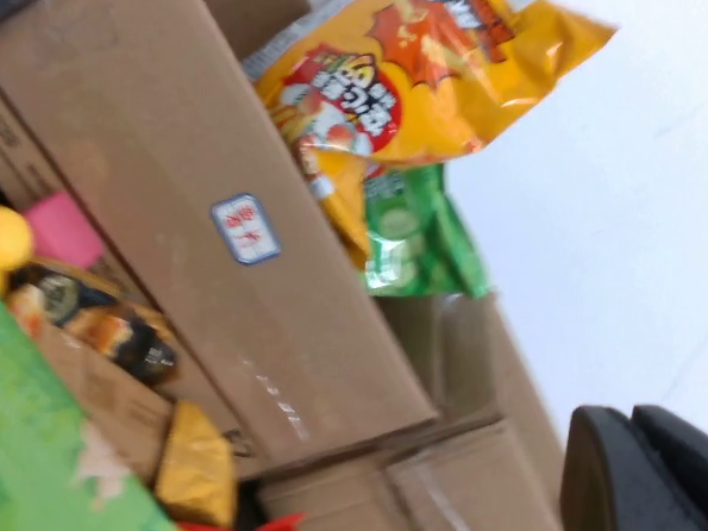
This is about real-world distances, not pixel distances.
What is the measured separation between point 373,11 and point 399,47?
0.035 m

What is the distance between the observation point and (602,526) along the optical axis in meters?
0.093

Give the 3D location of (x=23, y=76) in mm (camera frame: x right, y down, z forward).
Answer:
(-152, -87, 333)

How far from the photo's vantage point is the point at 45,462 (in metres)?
0.248

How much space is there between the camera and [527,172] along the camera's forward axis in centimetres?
59.7

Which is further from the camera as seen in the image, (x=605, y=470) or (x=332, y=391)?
(x=332, y=391)

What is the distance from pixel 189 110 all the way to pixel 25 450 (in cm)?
16.4

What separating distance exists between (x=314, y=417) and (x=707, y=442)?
0.334 metres

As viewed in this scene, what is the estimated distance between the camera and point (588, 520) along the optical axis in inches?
4.02

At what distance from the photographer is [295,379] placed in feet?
1.323

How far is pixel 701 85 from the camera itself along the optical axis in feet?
1.835

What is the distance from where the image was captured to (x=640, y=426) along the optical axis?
0.334 feet

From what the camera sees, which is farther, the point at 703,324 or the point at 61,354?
the point at 703,324

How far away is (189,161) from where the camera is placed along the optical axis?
1.126ft

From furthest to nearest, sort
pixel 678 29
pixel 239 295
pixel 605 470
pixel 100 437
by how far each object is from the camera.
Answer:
pixel 678 29 > pixel 239 295 > pixel 100 437 > pixel 605 470

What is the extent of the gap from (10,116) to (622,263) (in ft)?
1.613

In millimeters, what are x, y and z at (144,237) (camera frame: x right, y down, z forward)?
(-107, -14, 367)

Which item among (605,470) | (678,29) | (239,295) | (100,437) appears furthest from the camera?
(678,29)

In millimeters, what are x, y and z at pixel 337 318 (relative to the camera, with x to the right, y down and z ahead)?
(-9, 28, 379)

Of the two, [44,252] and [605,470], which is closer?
[605,470]

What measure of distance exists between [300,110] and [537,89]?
0.411ft

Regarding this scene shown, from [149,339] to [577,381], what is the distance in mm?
453

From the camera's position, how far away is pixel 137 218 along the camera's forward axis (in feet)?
1.189
